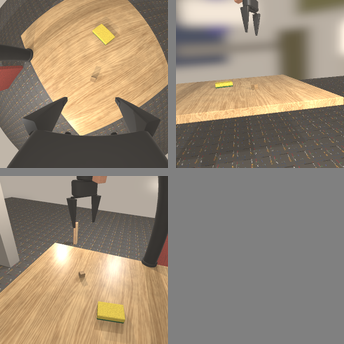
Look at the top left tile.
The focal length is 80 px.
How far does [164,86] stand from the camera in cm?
37.6

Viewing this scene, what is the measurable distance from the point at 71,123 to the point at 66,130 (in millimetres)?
1179

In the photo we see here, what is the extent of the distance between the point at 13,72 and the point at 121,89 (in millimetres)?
1709

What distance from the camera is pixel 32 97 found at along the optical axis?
1405 mm

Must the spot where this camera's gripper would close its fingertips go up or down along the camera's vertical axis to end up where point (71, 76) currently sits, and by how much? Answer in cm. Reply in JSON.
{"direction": "up", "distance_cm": 7.0}

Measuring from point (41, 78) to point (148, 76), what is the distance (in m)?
0.636

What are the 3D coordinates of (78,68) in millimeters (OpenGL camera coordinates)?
(-28, 80, -429)

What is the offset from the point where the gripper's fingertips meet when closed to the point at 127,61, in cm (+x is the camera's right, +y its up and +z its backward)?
(21.1, 15.0, -22.6)

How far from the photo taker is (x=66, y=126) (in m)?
1.421

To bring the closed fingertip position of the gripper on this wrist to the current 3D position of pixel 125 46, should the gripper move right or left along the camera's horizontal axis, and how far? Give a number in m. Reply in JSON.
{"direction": "right", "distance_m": 0.204}

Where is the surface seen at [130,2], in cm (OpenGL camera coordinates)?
(83.2, 151.8, -84.9)

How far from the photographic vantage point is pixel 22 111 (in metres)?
1.534

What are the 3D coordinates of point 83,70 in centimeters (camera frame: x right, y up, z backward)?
(-0.1, 6.7, -42.8)

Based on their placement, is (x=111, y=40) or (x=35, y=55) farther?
(x=35, y=55)

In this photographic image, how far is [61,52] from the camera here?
0.425 meters

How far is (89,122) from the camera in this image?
0.480 meters

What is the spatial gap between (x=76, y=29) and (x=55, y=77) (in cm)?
29.2

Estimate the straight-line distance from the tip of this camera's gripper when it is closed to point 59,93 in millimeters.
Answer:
344

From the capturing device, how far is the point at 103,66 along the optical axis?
411 mm

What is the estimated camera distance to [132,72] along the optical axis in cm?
39.6

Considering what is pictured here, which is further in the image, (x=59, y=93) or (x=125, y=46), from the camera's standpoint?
(x=59, y=93)

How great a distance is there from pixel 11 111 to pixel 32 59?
2219 mm

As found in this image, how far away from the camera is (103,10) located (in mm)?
348

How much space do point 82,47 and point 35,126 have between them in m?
0.414
